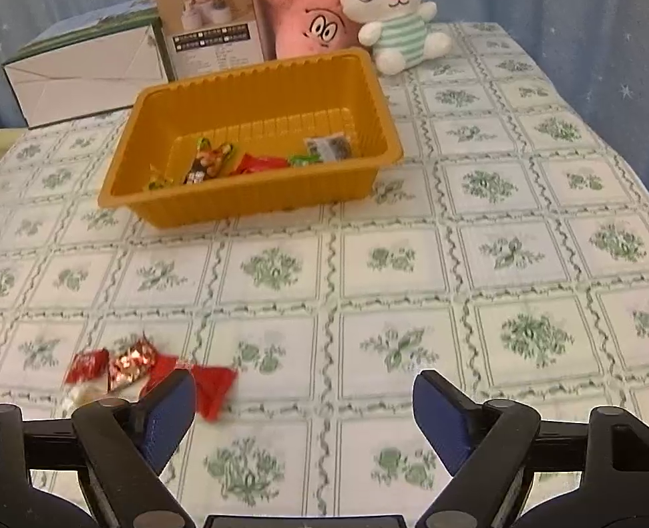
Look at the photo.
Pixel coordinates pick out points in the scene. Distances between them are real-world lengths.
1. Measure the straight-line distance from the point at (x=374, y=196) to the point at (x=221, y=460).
0.274m
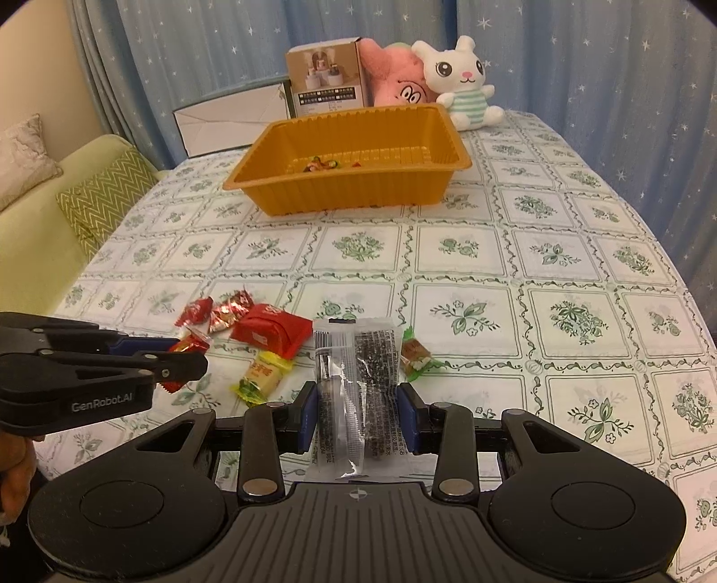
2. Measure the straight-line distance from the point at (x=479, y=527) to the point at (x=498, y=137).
0.605m
